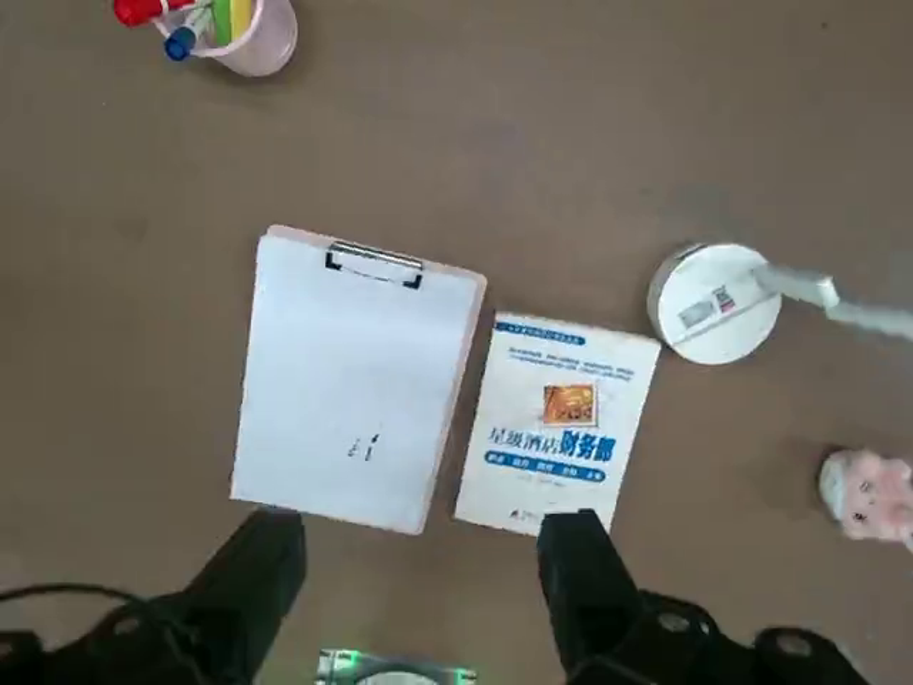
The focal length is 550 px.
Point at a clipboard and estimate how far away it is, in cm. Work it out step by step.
Position in the image: (363, 328)
Edges: (247, 360), (453, 408)
Apparent size = √((453 - 247)² + (408 - 360)²) = 212 px
Real size ≈ 22.1 cm
Depth = focal length · real size / apparent size = 550 · 22.1 / 212 = 57.3 cm
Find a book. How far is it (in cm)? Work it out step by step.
Position in the image: (565, 386)
Edges: (477, 412), (632, 445)
Apparent size = √((632 - 477)² + (445 - 412)²) = 158 px
Real size ≈ 16.8 cm
Depth = focal length · real size / apparent size = 550 · 16.8 / 158 = 58.5 cm
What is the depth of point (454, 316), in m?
0.557
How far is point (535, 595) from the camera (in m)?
0.659
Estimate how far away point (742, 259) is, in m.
0.510
